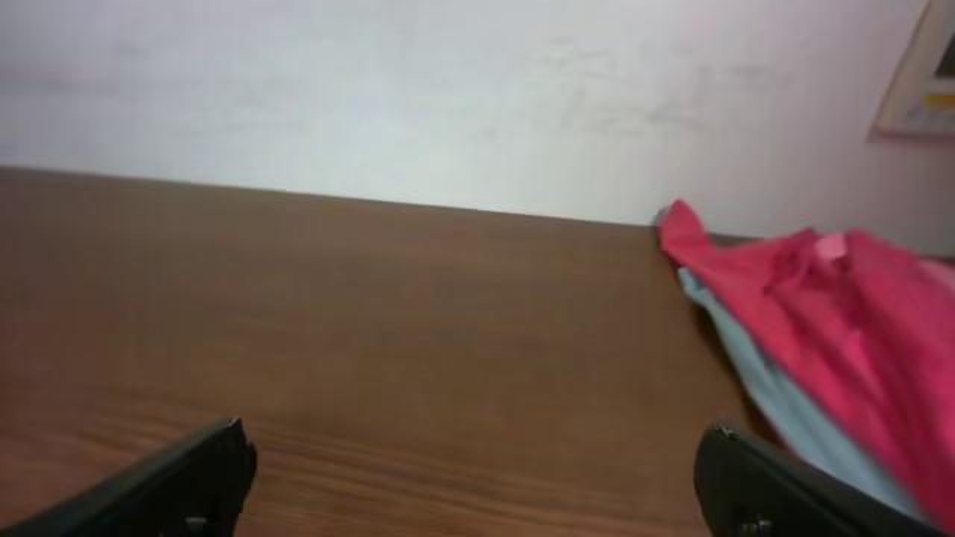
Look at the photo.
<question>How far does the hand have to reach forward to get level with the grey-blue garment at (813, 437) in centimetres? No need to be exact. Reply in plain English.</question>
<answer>Only counting the approach direction, the grey-blue garment at (813, 437) is forward of the fingertip plane by 17 cm.</answer>
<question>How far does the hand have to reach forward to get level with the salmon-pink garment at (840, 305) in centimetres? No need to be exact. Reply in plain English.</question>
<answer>Only counting the approach direction, the salmon-pink garment at (840, 305) is forward of the fingertip plane by 26 cm.</answer>
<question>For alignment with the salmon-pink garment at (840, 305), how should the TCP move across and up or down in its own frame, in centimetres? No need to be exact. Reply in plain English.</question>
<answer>Aligning the claw with the salmon-pink garment at (840, 305) in the tool frame takes 29 cm right and 11 cm down.</answer>
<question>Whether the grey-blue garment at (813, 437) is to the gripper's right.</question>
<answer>Yes</answer>
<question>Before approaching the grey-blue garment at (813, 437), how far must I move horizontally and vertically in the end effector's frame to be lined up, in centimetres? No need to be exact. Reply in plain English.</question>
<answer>The sideways and vertical offset from the gripper's axis to the grey-blue garment at (813, 437) is 22 cm right and 16 cm down.</answer>
